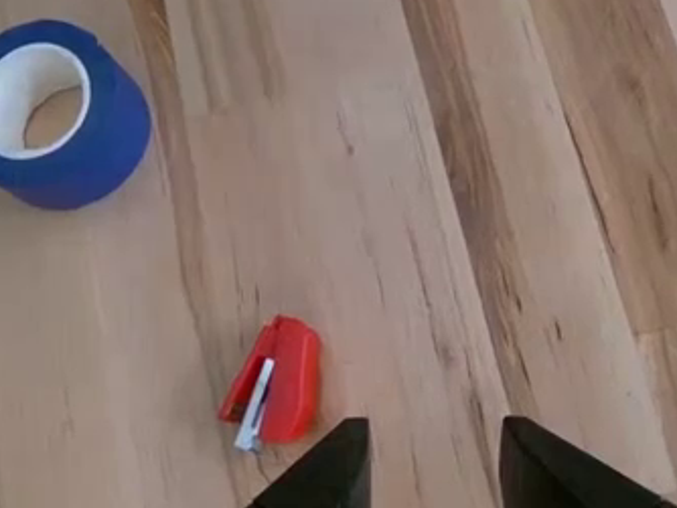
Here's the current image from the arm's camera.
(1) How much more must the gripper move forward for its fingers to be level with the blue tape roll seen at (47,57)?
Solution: 15.5 cm
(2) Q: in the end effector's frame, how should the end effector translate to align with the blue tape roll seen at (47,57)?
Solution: 12.9 cm left, 6.5 cm up
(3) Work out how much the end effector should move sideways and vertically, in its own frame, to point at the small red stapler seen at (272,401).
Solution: 4.4 cm left, 3.7 cm down
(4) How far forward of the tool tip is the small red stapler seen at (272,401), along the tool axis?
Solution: 8.9 cm
